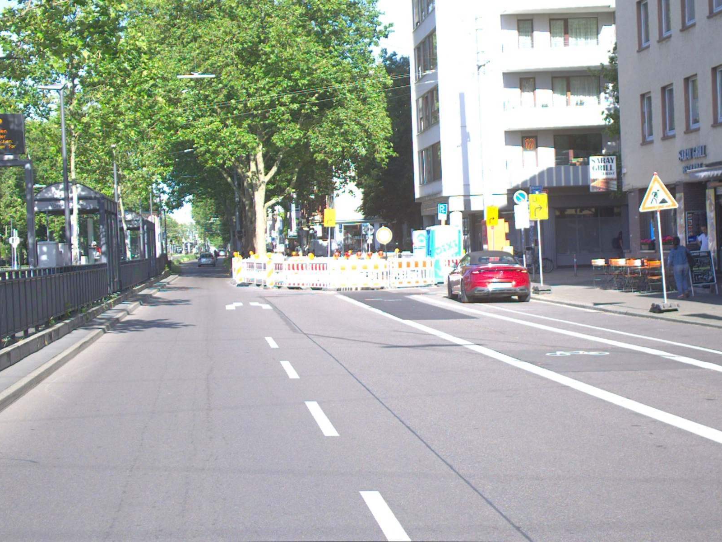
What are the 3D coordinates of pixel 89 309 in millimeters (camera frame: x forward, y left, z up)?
(29865, 5258, -736)

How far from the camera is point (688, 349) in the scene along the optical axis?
928 inches

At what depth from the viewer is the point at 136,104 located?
1324 inches

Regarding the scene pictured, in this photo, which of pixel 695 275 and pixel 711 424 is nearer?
pixel 711 424

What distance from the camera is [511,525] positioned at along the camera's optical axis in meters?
8.76

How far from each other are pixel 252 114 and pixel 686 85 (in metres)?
40.0

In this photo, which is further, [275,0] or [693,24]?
[275,0]

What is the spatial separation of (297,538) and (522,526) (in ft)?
4.13

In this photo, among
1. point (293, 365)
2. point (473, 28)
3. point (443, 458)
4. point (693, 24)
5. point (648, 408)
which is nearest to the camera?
point (443, 458)

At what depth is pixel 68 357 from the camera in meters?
21.1

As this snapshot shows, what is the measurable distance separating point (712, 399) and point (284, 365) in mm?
6822

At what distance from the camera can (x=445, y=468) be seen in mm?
10994

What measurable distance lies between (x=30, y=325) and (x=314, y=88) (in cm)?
5889

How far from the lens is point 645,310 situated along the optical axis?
3575 cm

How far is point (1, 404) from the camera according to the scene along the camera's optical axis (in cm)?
1478

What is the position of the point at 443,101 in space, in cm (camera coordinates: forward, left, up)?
(7837, -419, 850)

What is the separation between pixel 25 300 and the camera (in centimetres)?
2071

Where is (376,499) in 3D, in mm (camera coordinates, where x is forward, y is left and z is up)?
(9657, -96, -1417)

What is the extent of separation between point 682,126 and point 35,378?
2868 cm

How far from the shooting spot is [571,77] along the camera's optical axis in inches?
2903

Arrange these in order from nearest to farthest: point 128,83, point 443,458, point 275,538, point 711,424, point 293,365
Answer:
1. point 275,538
2. point 443,458
3. point 711,424
4. point 293,365
5. point 128,83

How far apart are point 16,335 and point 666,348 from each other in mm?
9869

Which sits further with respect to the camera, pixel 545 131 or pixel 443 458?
pixel 545 131
